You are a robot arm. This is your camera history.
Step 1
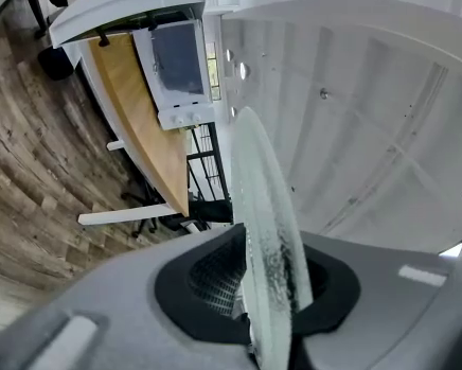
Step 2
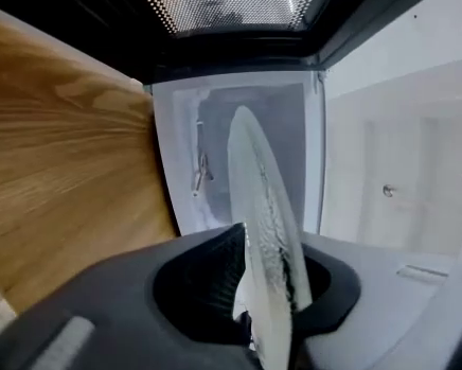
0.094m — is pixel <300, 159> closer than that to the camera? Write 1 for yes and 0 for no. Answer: 0
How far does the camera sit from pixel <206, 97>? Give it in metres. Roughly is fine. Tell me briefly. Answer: Approximately 0.17m.
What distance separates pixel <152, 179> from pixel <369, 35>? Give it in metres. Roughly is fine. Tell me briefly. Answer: That's roughly 0.28m.
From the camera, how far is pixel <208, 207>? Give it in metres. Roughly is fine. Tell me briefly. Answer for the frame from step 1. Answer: It's 1.46m away.
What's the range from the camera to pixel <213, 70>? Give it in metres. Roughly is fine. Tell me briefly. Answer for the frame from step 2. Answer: I'd estimate 0.14m.
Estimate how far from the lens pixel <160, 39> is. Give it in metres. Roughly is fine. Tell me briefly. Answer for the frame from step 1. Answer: Pixel <160, 39> sits about 0.37m away.
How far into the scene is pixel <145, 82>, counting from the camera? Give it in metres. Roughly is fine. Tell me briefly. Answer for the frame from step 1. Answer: The depth is 0.49m.
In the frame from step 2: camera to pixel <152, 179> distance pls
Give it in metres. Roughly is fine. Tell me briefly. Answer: Roughly 0.22m from the viewpoint.
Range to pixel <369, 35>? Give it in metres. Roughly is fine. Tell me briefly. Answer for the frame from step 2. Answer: Its depth is about 0.06m.
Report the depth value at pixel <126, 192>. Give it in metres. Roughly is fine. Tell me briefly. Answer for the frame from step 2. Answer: The depth is 0.17m.
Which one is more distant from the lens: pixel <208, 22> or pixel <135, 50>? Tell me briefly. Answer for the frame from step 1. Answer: It's pixel <208, 22>.
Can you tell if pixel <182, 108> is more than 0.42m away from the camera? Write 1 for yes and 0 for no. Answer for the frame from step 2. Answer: 0
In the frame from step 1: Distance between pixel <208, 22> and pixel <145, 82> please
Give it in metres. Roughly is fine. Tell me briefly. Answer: Roughly 5.92m.
